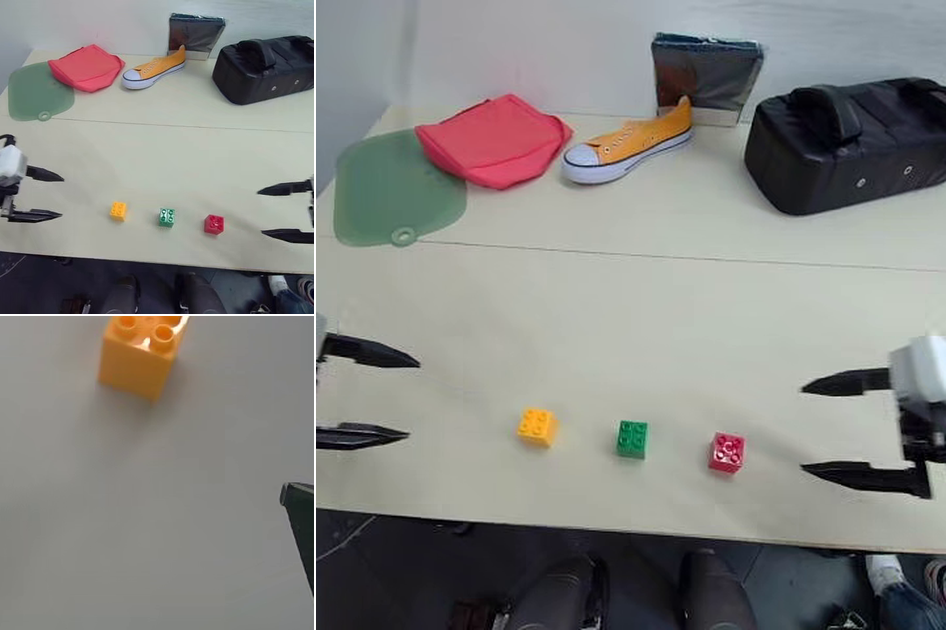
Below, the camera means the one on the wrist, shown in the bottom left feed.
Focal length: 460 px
Query: Give me the depth of the yellow-orange cube at pixel x=144, y=339.
Result: 0.198m
Query: Report the depth value at the spot at x=106, y=468.
Result: 0.204m
Query: How far away from the viewer does the spot at x=146, y=401 sit?
Result: 0.221m
Query: Report the depth value at the spot at x=186, y=413.
Result: 0.222m
Query: depth from camera for the spot at x=157, y=399
Result: 0.220m
Query: Quick one: depth of the spot at x=117, y=334?
Result: 0.196m
